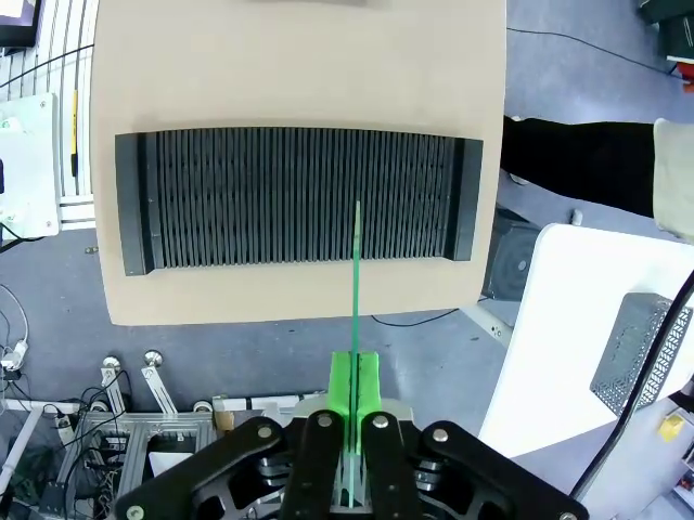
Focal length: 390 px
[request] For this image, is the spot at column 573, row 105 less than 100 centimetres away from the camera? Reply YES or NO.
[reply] NO
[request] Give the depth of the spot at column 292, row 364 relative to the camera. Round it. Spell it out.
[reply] one hundred sixty-four centimetres
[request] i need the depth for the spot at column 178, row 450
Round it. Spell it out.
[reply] one hundred thirty-seven centimetres
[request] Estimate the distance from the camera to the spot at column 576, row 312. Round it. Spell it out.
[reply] seventy-four centimetres
